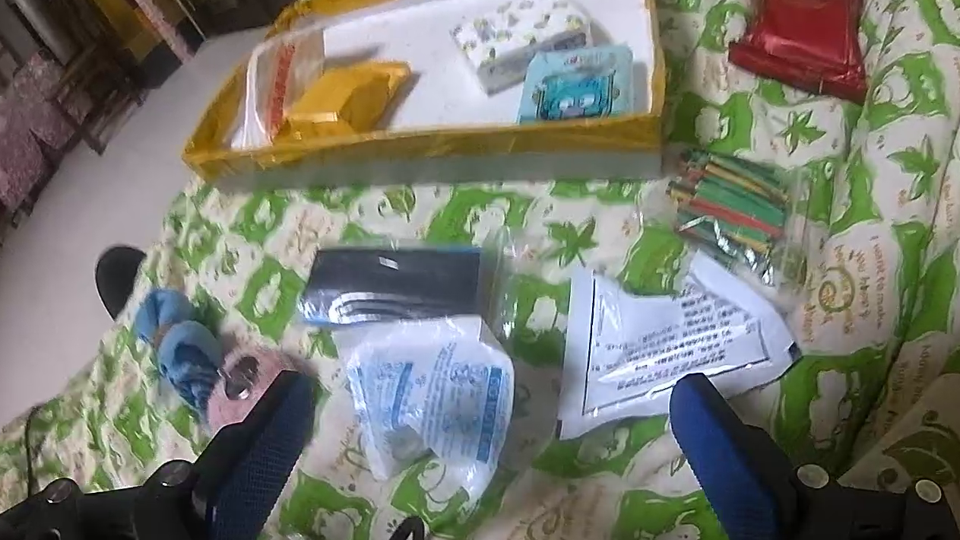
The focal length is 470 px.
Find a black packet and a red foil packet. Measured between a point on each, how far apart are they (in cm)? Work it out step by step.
Black packet: at (400, 282), depth ≈ 18.7 cm
Red foil packet: at (803, 23), depth ≈ 19.6 cm
Offset across the image ≈ 25.2 cm
Depth offset = 19.6 - 18.7 = 0.9 cm
Distance = √(offset across the image² + depth offset²) = √(25.2² + 0.9²) = 25.2 cm
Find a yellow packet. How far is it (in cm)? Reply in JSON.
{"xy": [346, 96], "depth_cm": 25.6}
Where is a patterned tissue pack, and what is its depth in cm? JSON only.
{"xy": [525, 35], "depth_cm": 24.3}
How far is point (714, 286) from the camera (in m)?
0.149
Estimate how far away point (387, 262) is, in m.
0.191
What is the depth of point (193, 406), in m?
0.198
